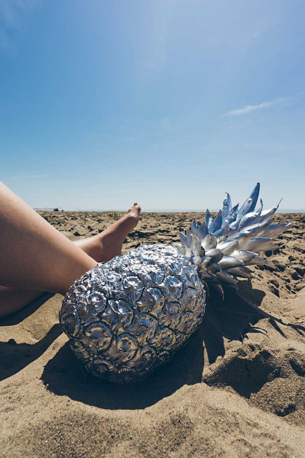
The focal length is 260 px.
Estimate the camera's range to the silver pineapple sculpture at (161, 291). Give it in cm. 26.4 cm
